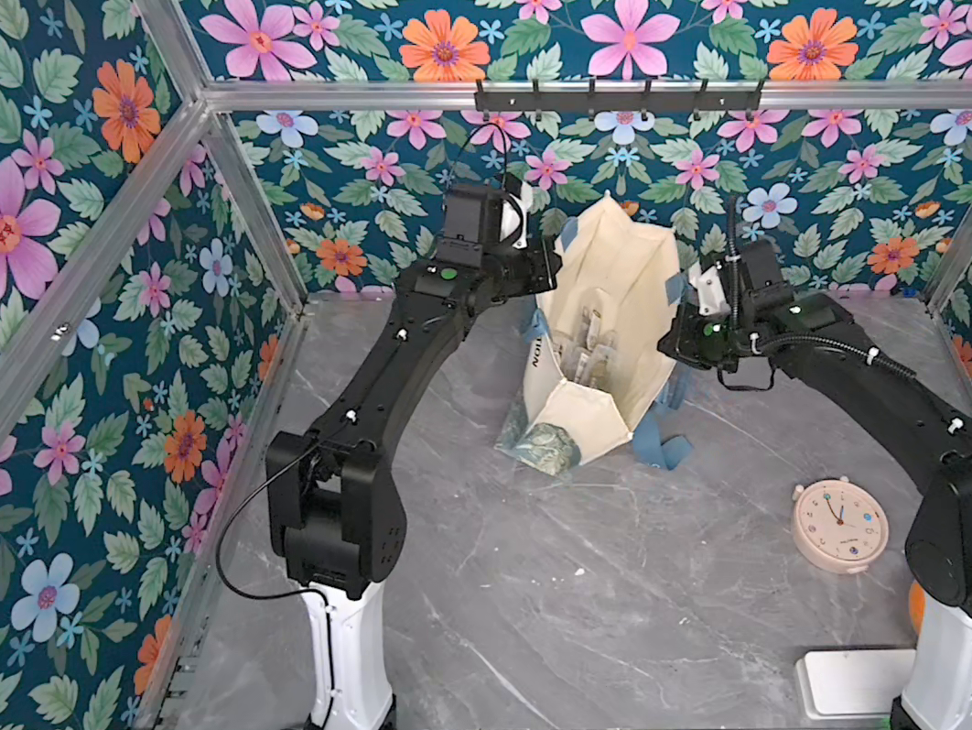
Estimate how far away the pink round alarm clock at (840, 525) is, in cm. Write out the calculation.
Edges: (840, 478), (840, 572)
Real span ≈ 13.1 cm
Apparent span = 572 − 478 = 94 px
Focal length ≈ 670 px
Depth = focal length × real span / apparent span = 670 × 13.1 / 94 = 93.4 cm
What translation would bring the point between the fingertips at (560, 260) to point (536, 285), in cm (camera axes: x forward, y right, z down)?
-9.1, -2.6, 4.3
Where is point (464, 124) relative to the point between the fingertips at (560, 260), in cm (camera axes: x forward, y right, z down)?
10.2, -14.7, -21.8
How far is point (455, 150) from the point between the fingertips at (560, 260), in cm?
29.4
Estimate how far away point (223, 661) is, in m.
0.845
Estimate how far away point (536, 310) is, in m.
0.838
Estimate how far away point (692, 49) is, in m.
0.916
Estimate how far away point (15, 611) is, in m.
0.677
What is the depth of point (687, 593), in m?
0.895
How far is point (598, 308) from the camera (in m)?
1.116
